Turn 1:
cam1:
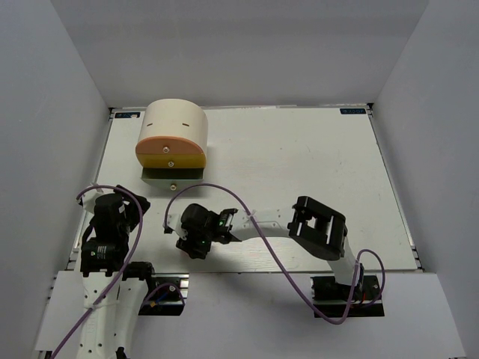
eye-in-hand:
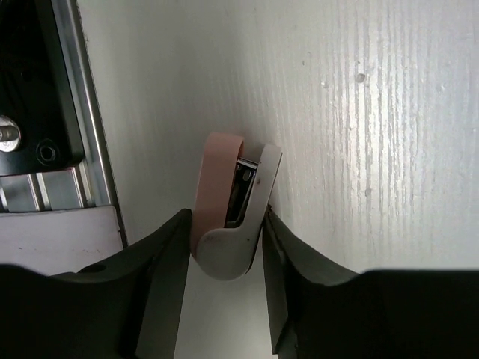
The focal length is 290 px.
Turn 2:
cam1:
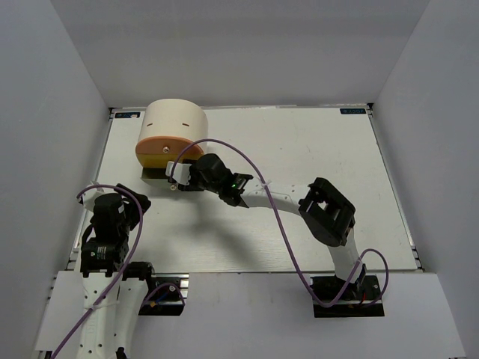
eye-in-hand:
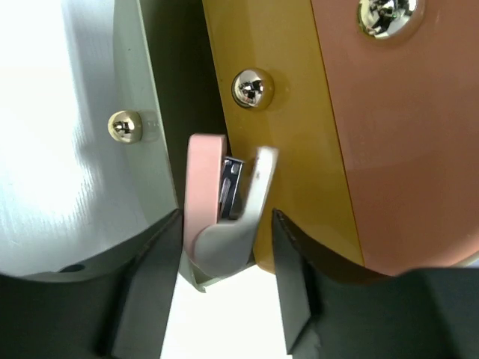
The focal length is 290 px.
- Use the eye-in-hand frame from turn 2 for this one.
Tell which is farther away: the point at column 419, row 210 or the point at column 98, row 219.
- The point at column 98, row 219.
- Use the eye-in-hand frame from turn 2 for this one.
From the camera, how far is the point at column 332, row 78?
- 0.129 m.
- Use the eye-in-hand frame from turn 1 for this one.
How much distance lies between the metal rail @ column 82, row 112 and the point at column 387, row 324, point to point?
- 0.169 m.
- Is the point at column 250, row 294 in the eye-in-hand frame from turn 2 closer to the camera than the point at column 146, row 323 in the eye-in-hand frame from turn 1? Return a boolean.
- False
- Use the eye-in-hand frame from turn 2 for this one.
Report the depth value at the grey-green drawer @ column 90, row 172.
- 0.231 m.
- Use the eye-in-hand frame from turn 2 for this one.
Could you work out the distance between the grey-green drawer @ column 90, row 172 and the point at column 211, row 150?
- 0.143 m.
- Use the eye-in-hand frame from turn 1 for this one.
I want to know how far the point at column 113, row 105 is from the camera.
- 0.154 m.
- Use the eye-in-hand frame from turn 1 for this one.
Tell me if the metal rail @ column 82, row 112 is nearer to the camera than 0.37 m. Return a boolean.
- True
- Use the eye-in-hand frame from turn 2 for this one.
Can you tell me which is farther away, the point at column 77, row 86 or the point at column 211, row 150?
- The point at column 77, row 86.
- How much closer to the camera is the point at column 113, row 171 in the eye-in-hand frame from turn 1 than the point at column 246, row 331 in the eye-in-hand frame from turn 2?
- 0.139 m.
